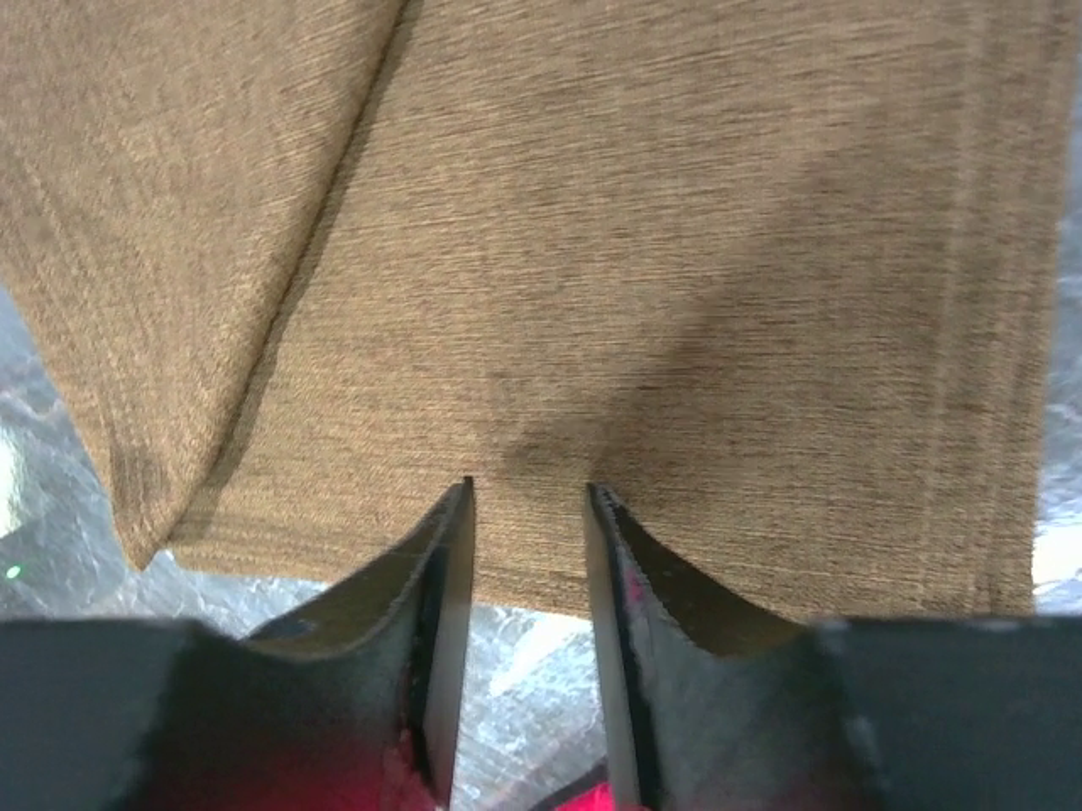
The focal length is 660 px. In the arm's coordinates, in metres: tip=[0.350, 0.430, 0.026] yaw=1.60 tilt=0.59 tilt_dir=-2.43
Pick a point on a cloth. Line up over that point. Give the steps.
Cloth: pixel (712, 261)
Going straight down, the gripper lands at: (545, 478)
Gap right in the picture ≈ 0.034 m
Gap up in the picture ≈ 0.054 m
Picture right, in the arm's axes = (cos(yaw), sin(yaw)) = (cos(1.60), sin(1.60)) = (-0.029, 1.000)
Picture up, in the arm's axes = (-sin(yaw), cos(yaw)) = (-1.000, -0.029)
Move = gap right × picture right + gap up × picture up = 0.034 × (-0.029, 1.000) + 0.054 × (-1.000, -0.029) = (-0.055, 0.032) m
New position = tip + move = (0.350, 0.430) + (-0.055, 0.032) = (0.295, 0.462) m
Length of the move = √((-0.055)² + 0.032²) = 0.064 m
Lined up before the move (within 0.02 m)? 0.064 ≥ 0.02, so no
